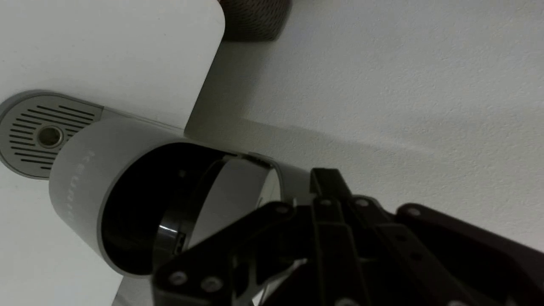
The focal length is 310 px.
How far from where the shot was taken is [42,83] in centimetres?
38.0

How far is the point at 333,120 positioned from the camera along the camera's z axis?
68.4 centimetres

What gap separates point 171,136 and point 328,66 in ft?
1.867

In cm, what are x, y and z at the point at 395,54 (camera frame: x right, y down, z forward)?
(25.5, -20.6, 64.4)

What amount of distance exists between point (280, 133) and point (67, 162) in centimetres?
55.4

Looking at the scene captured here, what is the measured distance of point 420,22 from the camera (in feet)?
2.069

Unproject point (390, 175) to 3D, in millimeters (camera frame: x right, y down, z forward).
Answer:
(224, 39, 590)

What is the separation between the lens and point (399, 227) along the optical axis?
10.3 cm

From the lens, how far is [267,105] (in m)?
0.797

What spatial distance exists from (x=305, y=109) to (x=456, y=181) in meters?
0.345

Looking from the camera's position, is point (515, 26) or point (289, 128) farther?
point (289, 128)

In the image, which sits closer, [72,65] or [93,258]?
[72,65]

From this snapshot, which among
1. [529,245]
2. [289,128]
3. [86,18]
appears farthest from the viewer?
[289,128]

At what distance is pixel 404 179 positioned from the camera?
575 mm

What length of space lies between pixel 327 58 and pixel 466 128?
33.6 centimetres

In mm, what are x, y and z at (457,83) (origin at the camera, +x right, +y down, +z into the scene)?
(336, -129, 564)

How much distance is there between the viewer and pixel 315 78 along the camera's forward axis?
73.7 cm

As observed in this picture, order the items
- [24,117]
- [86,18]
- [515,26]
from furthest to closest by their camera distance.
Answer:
[515,26] → [86,18] → [24,117]

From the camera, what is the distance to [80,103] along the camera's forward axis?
0.403 meters

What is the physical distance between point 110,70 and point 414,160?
52.2 cm

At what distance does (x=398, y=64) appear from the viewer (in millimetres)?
635

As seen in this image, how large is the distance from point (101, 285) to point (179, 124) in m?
0.300

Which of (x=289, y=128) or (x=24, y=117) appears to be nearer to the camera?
(x=24, y=117)
